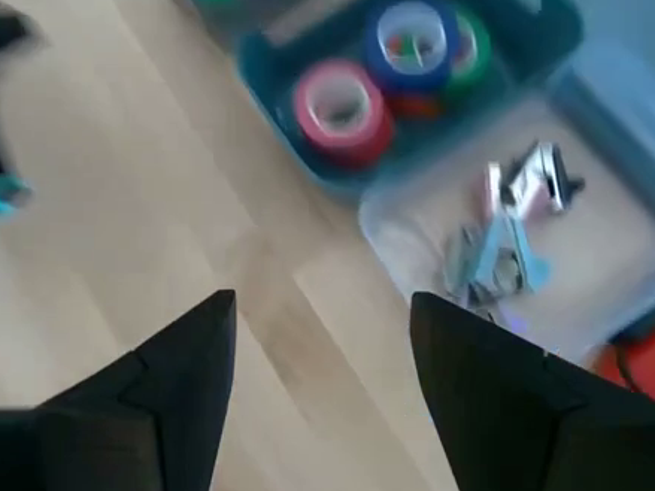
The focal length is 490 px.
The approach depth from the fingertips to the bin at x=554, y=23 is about 25.2 cm.
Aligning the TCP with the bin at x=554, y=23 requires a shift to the right.
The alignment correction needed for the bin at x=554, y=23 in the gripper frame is 17.0 cm right and 7.2 cm up.
